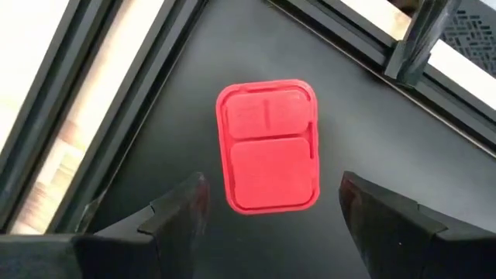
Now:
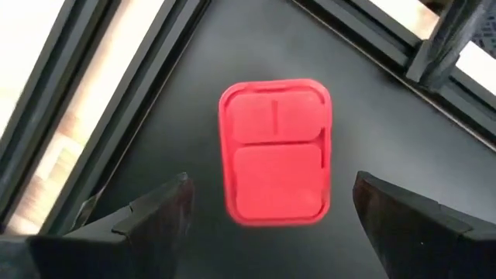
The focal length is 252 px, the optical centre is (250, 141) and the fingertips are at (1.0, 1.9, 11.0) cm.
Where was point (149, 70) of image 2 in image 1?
[148, 72]
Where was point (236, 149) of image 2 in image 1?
[233, 145]
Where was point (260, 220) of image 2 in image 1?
[256, 208]
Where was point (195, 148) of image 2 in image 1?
[193, 148]
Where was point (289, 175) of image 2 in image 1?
[281, 166]
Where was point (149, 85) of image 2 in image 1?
[148, 89]
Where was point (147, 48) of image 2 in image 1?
[148, 49]
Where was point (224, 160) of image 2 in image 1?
[222, 155]
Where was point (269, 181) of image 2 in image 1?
[263, 172]
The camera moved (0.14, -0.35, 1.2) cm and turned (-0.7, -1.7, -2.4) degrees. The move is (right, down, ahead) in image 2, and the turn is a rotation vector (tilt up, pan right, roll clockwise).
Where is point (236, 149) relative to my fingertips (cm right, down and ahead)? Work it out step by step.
In image 1: (233, 145)
Lens distortion: small
Corrected for the turn = (233, 145) rotated by (0.7, 1.7, 2.4) degrees = (240, 141)
Shift in y = 141 - 149 = -8 px, too small to triangulate
Depth by eye ~ 10.7 cm
Right of the camera = (x - centre x) * depth / focal length = (236 - 250) * 10.7 / 252 = -0.6 cm
Down from the camera = (y - centre y) * depth / focal length = (149 - 141) * 10.7 / 252 = 0.3 cm
From the fingertips = (right, down, depth) - fingertips = (-0.6, 0.3, 10.7) - (1.0, 1.9, 11.0) = (-1.6, -1.6, -0.3) cm
If I closed now, would that point be between the fingertips? maybe
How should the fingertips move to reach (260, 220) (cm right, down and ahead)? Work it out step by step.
In image 1: (256, 208)
Lens distortion: small
Corrected for the turn = (256, 208) rotated by (0.7, 1.7, 2.4) degrees = (261, 205)
Shift in y = 205 - 220 = -15 px
Pixels from centre = 205 - 141 = 64 px
Depth = (focal length * move down - pixels from centre * move ahead) / shift = (252 * (-0.35) - 64 * 1.2) / (-15) = (-88.2 - 76.8) / (-15) = -165 / (-15) = 11.0 cm
Right of the camera = (x - centre x) * depth / focal length = (260 - 250) * 11.0 / 252 = 0.4 cm
Down from the camera = (y - centre y) * depth / focal length = (220 - 141) * 11.0 / 252 = 3.4 cm
From the fingertips = (right, down, depth) - fingertips = (0.4, 3.4, 11.0) - (1.0, 1.9, 11.0) = (-0.6, 1.5, 0.0) cm
If I closed now, would that point be between the fingertips? maybe
